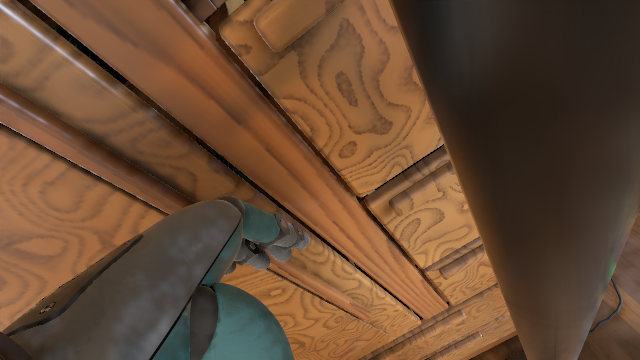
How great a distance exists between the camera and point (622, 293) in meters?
0.839

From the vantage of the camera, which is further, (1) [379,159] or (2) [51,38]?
(1) [379,159]

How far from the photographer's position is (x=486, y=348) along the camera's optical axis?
2.970 feet

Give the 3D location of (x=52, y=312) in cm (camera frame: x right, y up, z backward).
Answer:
(-6.1, -3.0, -6.8)

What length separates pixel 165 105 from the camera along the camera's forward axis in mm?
192

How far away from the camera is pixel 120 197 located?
0.212 m

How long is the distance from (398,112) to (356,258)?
20.2 cm

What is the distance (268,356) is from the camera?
0.308ft

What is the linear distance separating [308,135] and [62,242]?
198mm

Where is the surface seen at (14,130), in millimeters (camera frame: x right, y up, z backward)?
(-173, 28, -171)

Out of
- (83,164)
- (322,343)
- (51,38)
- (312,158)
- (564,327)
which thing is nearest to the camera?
(564,327)

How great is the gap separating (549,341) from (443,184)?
0.204 meters

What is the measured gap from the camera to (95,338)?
0.208 ft

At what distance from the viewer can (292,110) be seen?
0.213m

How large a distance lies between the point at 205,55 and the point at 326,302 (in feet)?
1.099

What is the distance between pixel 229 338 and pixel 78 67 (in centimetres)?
16.5

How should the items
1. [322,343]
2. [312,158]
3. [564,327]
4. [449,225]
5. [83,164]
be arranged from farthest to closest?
[322,343] → [449,225] → [312,158] → [83,164] → [564,327]

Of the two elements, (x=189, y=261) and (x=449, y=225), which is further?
(x=449, y=225)

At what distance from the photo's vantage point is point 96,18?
0.506 ft

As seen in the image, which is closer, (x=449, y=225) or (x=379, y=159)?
(x=379, y=159)

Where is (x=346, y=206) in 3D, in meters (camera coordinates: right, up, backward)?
(0.027, -0.027, -0.305)

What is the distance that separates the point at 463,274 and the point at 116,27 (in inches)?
20.69

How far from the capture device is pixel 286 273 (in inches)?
12.54
